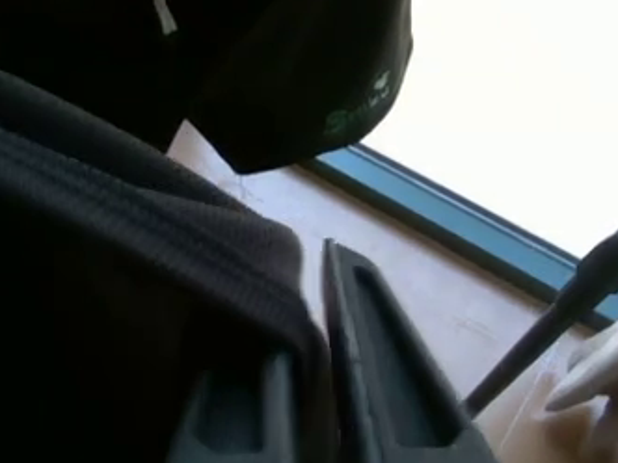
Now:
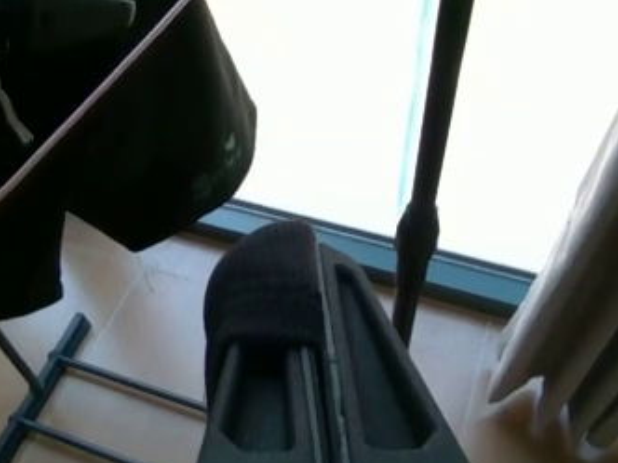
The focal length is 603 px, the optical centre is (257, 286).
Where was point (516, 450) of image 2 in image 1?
[560, 462]
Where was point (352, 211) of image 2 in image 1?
[452, 170]
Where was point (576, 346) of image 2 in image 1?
out of view
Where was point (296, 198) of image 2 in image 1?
[396, 141]
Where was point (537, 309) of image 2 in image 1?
out of view
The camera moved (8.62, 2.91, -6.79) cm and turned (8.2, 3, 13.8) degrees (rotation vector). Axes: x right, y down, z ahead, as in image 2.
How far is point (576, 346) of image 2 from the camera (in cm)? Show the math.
In image 1: out of view, so can't triangulate
Depth ≈ 98.4 cm
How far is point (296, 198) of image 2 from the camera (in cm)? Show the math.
In image 1: (396, 141)
Lens distortion: small
Without the rotation = (396, 141) rotated by (-8.2, -3, -13.8) degrees = (333, 206)
Shift in x = 333 - 296 = 37 px
Pixels from centre = 333 - 257 = 76 px
Depth = (focal length · move right - pixels from centre · move ahead) / shift = (603 · 8.62 - 76 · (-6.79)) / 37 = (5197.86 - (-516.04)) / 37 = 5713.9 / 37 = 154.4 cm
